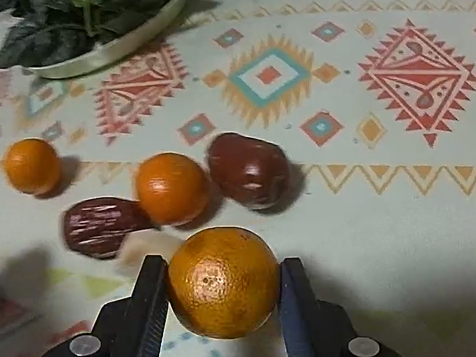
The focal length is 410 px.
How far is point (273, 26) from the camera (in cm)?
28.3
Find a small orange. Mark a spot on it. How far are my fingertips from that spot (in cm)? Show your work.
Where the fingertips would meet: at (221, 274), depth ≈ 12.9 cm
Small orange: at (170, 184), depth ≈ 17.6 cm
Ahead = object depth − fingertip depth = 17.6 − 12.9 = 4.7 cm
Right of the fingertips ≈ -2.1 cm
Down from the fingertips ≈ -2.7 cm
Total distance = √(ahead² + right² + down²) = √(4.7² + (-2.1)² + (-2.7)²) = 5.8 cm
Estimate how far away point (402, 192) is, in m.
0.172
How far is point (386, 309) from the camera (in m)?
0.142
